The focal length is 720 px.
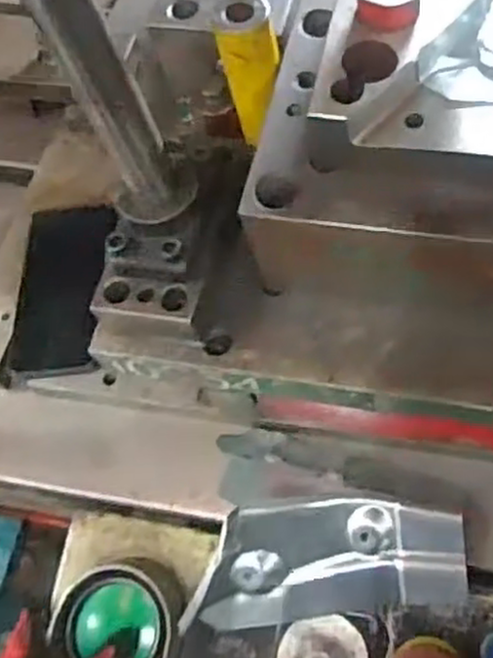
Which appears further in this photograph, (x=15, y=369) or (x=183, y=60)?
(x=15, y=369)

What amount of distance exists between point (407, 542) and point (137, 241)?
29.8 centimetres

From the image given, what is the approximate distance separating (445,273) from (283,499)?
8.61 inches

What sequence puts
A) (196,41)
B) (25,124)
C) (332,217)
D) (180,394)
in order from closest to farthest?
(332,217)
(196,41)
(180,394)
(25,124)

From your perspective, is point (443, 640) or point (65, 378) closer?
point (443, 640)

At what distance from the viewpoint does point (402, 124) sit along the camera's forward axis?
1.330ft

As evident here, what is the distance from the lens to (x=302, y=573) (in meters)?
0.573

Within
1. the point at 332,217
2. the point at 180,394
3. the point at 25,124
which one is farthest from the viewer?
the point at 25,124

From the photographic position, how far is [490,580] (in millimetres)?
559

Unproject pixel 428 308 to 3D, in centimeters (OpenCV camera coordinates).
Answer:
(12.5, -1.4, 48.4)

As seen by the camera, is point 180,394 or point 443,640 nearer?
point 443,640

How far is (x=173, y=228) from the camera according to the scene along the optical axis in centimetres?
48.8

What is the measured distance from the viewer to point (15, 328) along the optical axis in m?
0.682

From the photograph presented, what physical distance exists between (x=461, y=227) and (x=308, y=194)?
0.097m

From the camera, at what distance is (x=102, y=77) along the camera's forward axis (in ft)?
1.246

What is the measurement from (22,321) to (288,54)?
0.350 meters

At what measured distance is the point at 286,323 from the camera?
1.756 ft

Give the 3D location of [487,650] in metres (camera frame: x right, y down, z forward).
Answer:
(0.177, 0.232, 0.539)

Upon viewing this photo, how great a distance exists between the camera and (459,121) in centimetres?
40.3

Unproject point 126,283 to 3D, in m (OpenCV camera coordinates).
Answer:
(-0.079, -0.033, 0.504)

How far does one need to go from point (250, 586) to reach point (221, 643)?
5.6 centimetres

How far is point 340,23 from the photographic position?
41.9 centimetres

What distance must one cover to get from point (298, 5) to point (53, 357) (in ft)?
1.207
